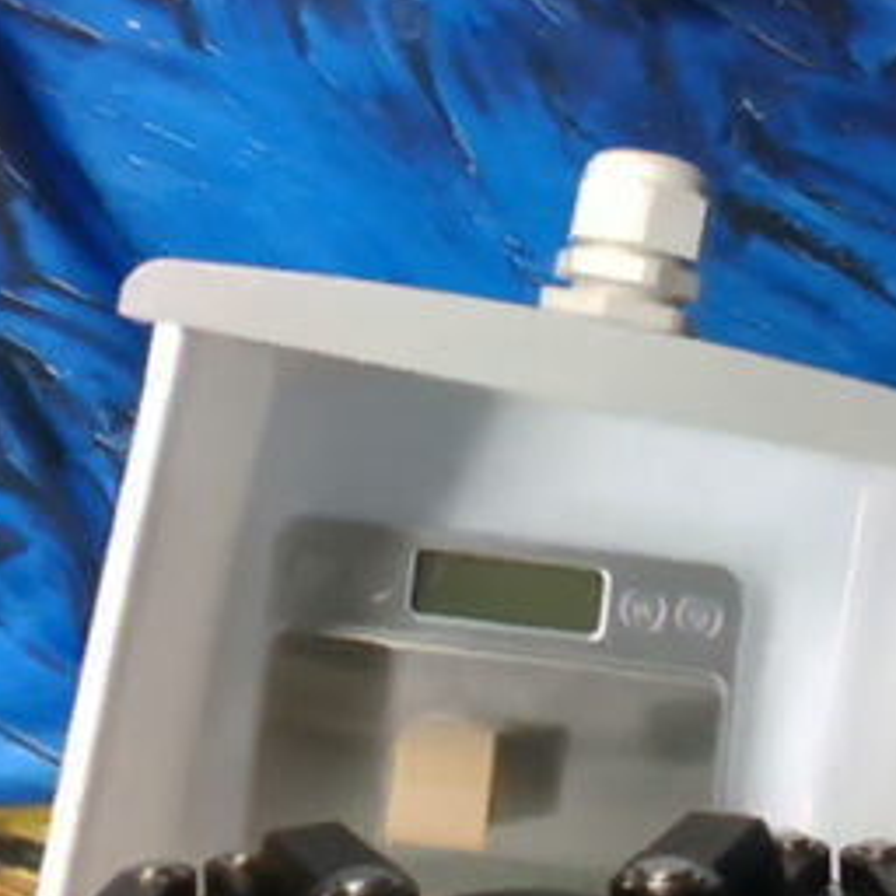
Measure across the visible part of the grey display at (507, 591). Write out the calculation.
Real span: about 4.1 cm
Endpoints: (415, 581), (600, 603)
Span in the image = sqrt((600 - 415)^2 + (603 - 581)^2) = 186 px
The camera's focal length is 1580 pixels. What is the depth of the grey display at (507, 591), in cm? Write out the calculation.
Depth = focal length * real span / span in the image = 1580 * 4.1 / 186 = 34.8 cm
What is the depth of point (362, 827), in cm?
33.7
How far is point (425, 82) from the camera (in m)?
0.465
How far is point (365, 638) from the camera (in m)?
0.343
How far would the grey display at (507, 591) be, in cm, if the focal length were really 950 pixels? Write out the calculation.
Depth = focal length * real span / span in the image = 950 * 4.1 / 186 = 20.9 cm
